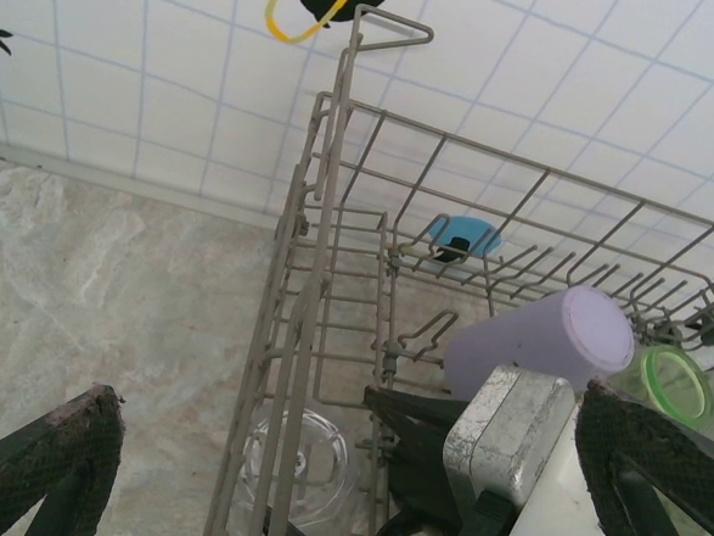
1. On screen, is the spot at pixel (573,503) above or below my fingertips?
below
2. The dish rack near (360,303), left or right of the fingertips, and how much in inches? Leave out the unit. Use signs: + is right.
0.5
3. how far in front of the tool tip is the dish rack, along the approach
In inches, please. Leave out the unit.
13.0
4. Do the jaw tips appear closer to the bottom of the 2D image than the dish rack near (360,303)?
yes
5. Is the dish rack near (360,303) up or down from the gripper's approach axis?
down
